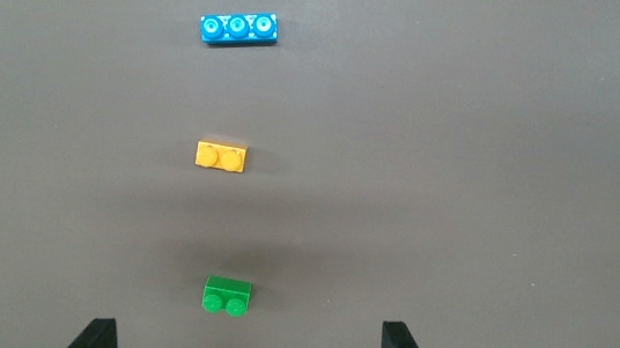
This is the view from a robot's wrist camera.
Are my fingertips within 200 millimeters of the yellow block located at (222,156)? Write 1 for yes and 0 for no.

0

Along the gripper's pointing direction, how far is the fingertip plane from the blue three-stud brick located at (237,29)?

Approximately 40.2 centimeters.

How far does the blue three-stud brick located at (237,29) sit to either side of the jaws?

Should be 4.2 centimeters to the left.

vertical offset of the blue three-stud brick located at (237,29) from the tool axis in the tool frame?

The gripper should go 18.9 centimeters up.

